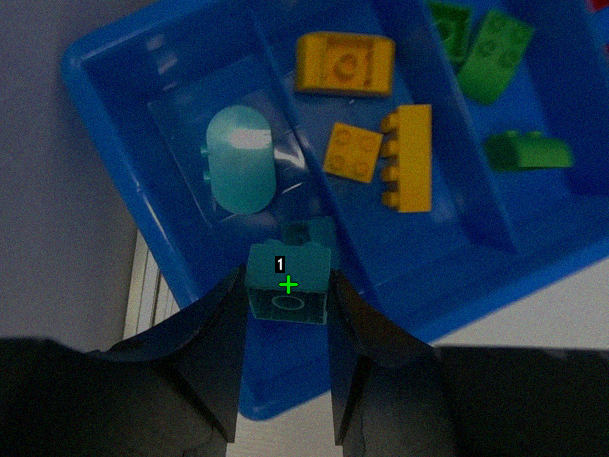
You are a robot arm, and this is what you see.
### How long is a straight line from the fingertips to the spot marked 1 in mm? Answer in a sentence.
That's about 16 millimetres.

